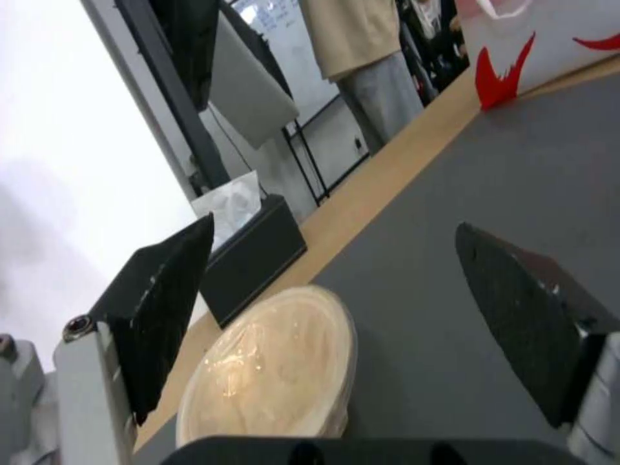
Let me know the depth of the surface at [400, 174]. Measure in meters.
0.614 meters
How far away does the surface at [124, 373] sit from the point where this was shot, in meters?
0.076 meters
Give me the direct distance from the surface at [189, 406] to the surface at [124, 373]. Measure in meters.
0.234 meters
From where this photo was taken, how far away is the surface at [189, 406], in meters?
0.282 meters
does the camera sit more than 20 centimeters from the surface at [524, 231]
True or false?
true
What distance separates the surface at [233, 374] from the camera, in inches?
12.8 inches
